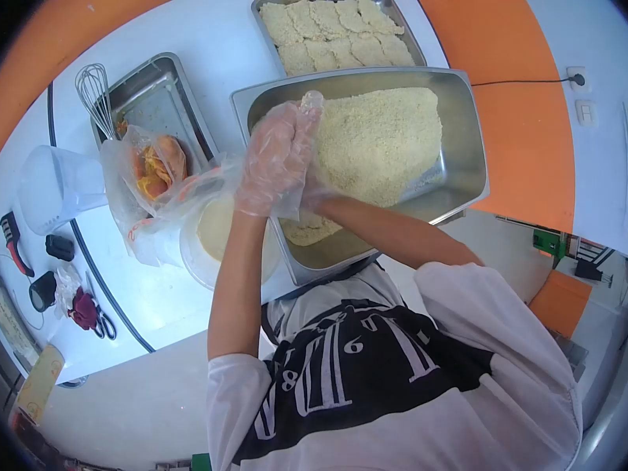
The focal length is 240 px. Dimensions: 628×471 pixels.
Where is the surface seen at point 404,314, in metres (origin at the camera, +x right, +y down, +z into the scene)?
(0.138, 0.121, 0.335)

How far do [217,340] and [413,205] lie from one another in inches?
20.12

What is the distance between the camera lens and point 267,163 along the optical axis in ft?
0.91

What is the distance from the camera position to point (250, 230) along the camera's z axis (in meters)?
0.29

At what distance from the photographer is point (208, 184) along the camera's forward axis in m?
0.36

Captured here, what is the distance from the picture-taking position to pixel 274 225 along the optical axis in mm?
357

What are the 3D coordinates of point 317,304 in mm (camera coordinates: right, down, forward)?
(6, 142, 481)

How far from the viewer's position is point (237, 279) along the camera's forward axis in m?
0.29

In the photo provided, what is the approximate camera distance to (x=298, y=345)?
1.162 feet

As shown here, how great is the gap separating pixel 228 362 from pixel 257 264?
0.14 metres

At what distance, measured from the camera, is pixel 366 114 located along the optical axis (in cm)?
46.0

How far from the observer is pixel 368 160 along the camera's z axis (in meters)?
0.47

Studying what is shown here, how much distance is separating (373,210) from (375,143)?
197 millimetres

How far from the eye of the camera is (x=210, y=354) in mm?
284

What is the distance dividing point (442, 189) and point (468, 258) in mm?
417

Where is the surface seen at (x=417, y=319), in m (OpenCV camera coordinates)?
(0.146, 0.119, 0.304)
